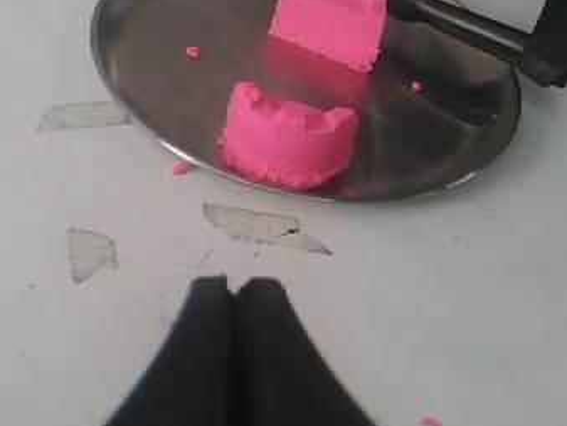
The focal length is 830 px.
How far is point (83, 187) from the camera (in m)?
0.41
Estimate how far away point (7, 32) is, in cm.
49.3
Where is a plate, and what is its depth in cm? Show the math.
Position in the image: (438, 105)
Opposite edges: (91, 26), (518, 111)
Apparent span = √((518 − 91)² + (111 − 26)²) = 435 px
Real span ≈ 25.5 cm
Distance = focal length × real span ÷ apparent span = 830 × 25.5 ÷ 435 = 48.7 cm
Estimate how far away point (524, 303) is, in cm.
39.1
